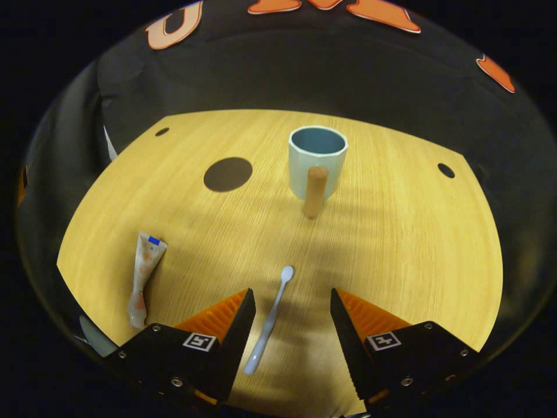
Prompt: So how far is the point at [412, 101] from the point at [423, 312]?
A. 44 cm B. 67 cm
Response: A. 44 cm

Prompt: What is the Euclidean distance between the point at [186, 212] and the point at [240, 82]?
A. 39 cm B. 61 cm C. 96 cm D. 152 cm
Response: A. 39 cm

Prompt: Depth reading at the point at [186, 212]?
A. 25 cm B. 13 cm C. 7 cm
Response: A. 25 cm

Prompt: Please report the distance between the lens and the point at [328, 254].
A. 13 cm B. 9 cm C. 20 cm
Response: C. 20 cm

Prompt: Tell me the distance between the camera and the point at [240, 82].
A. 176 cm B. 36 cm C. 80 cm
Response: B. 36 cm

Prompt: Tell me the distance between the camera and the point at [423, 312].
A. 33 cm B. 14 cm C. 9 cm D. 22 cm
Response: B. 14 cm

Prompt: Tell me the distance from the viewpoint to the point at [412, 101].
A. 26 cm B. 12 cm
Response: A. 26 cm

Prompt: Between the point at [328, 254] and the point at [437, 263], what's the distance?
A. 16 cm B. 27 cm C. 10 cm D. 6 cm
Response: A. 16 cm

